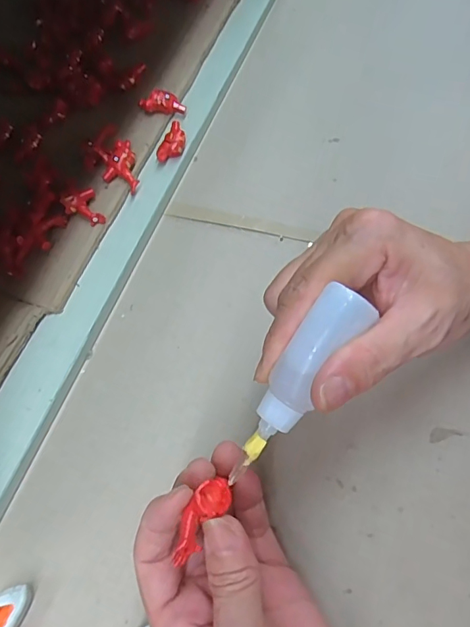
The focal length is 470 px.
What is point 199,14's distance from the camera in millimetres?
454

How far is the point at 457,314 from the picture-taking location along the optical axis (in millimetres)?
197

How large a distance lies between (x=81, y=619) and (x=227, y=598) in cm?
11.5

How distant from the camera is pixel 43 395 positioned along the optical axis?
29.9 centimetres

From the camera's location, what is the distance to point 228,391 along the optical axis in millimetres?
296

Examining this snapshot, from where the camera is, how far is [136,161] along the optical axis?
378mm

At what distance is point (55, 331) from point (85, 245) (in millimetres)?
69

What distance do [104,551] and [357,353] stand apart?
190 millimetres

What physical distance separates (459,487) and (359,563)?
0.229 ft

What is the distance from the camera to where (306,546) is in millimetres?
253

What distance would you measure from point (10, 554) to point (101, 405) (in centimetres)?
9.6

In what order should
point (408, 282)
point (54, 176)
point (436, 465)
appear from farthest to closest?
point (54, 176)
point (436, 465)
point (408, 282)

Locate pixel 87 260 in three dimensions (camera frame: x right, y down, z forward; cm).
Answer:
(-10.8, -3.9, 34.2)

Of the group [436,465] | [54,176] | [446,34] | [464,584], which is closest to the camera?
[464,584]

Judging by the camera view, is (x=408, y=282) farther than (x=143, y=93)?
No

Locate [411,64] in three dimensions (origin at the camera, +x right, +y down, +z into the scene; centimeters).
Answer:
(21.4, -30.1, 56.9)

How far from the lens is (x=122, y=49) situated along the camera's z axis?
0.426 m

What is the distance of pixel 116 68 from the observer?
414 mm

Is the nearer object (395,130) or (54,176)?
(54,176)

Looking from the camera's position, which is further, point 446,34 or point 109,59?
point 446,34

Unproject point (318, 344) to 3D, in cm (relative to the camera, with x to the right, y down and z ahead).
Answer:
(3.2, 1.2, 17.8)

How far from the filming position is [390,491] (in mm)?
261

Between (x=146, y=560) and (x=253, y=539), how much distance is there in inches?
2.08
